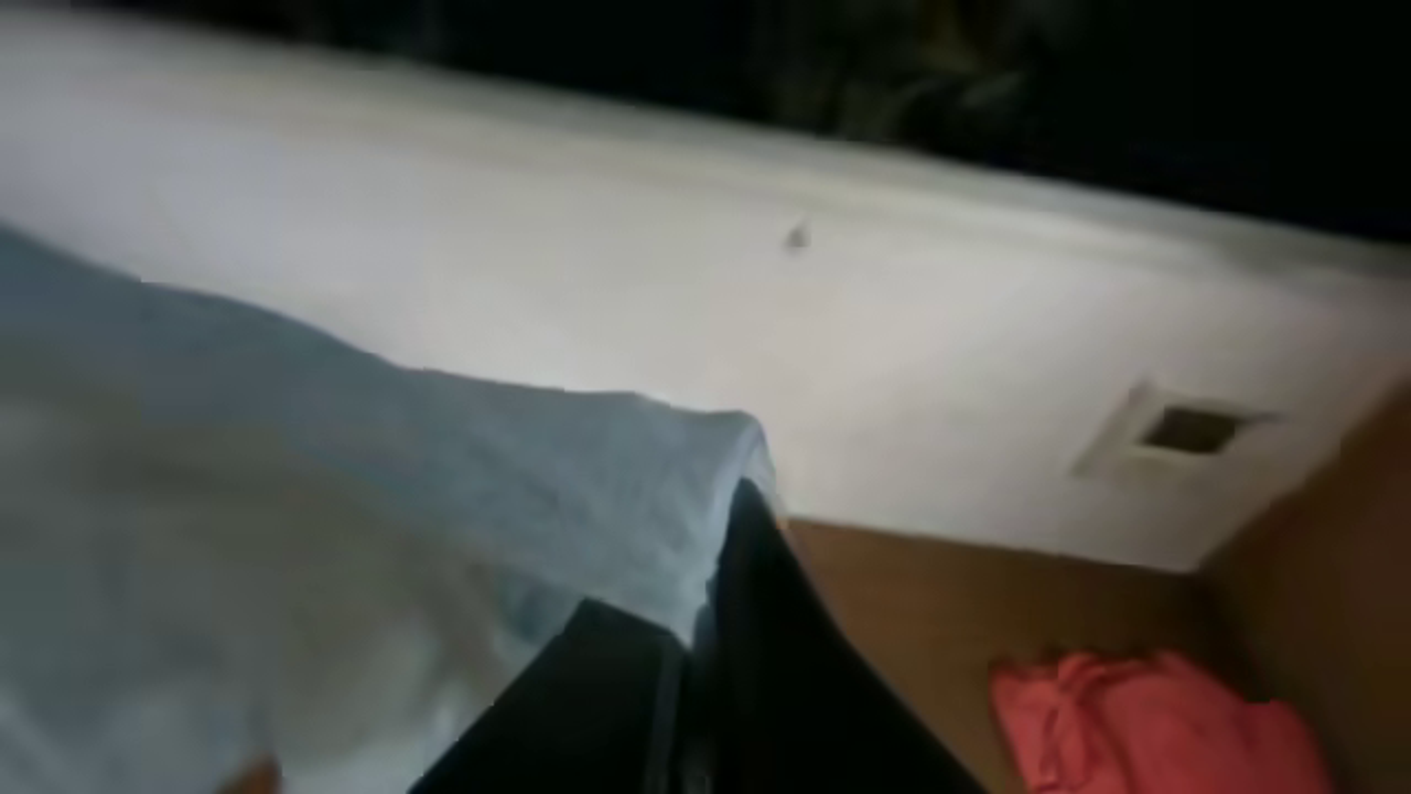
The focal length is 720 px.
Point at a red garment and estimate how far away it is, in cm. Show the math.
Location: (1125, 717)
Edge pixels: (999, 722), (1301, 722)
Apparent span = 1301 - 999 = 302 px
Real span ≈ 27.6 cm
Depth = focal length * real span / apparent span = 720 * 27.6 / 302 = 65.8 cm
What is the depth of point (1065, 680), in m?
0.66
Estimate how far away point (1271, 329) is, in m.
0.60
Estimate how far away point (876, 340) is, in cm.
63.3
